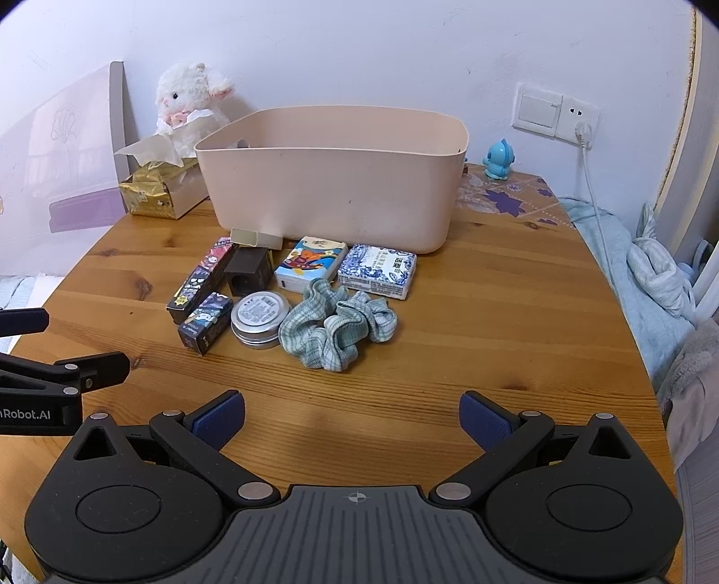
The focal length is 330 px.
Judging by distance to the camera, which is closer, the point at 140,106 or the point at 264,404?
the point at 264,404

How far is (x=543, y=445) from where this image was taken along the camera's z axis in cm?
7.6

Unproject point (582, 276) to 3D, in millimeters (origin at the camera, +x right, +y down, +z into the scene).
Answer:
(269, -49, 332)

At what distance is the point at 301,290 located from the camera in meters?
0.310

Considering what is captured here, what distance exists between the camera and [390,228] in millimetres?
321

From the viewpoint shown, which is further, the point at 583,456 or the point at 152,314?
the point at 152,314

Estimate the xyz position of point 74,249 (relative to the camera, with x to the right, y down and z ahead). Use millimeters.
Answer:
(-792, -190, 685)

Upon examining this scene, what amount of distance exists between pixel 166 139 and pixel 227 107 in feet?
0.777

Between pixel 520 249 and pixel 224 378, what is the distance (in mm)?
348

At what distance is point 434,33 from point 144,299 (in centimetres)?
57.8

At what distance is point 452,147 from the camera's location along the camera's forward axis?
15.36 inches

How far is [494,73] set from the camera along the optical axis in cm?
42.3

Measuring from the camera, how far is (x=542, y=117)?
452mm

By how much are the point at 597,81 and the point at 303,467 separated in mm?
721

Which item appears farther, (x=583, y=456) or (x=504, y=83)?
(x=504, y=83)

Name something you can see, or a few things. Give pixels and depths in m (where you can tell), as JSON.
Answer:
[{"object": "pink plastic bin", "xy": [332, 179], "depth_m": 0.287}, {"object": "small blue figurine", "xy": [496, 159], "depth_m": 0.483}, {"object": "round tin", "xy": [260, 318], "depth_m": 0.265}, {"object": "cable", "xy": [579, 130]}, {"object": "green checked scrunchie", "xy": [337, 330], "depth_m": 0.228}]

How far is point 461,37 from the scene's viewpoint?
1.272 ft

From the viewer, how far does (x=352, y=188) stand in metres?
0.291
